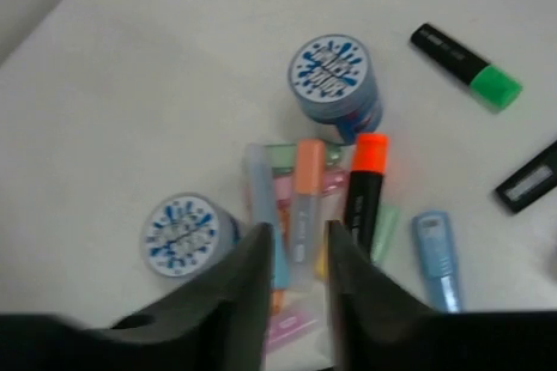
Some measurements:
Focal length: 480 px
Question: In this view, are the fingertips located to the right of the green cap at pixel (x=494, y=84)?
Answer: no

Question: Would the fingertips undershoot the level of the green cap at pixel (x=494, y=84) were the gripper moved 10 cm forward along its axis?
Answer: yes

